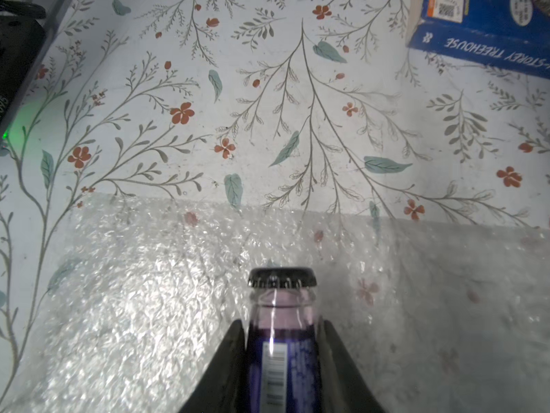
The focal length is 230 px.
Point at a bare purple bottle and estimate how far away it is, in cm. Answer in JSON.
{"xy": [282, 377], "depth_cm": 6.7}
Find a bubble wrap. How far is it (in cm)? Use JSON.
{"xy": [476, 319], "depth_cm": 13.6}
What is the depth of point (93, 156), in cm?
16.7
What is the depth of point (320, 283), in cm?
14.1
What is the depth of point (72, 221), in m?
0.15
